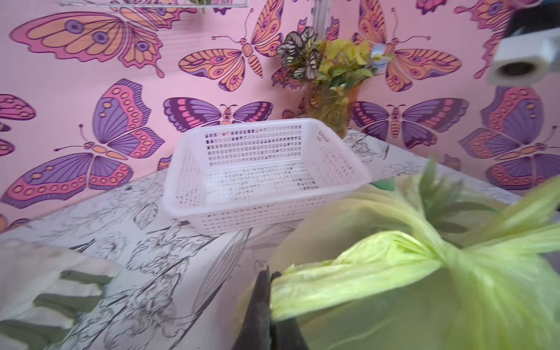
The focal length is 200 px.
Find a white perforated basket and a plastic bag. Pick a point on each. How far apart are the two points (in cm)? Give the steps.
White perforated basket: at (251, 174), depth ≈ 51.4 cm
Plastic bag: at (395, 286), depth ≈ 9.2 cm
Offset in the image plane ≈ 11.7 cm
Depth offset = 51.4 − 9.2 = 42.2 cm
Distance = √(offset in the image plane² + depth offset²) = √(11.7² + 42.2²) = 43.8 cm
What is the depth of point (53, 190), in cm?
42.2
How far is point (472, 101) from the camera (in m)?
0.483
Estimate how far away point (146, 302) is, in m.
0.288
